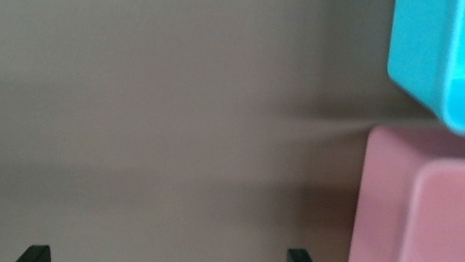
Which side edge, left or right, would the pink bin located at column 438, row 252 leave the frame through if it took the longest horizontal path out?
left
Which direction of camera yaw, left or right, would bring the pink bin located at column 438, row 252 closer to the middle of the image?
right
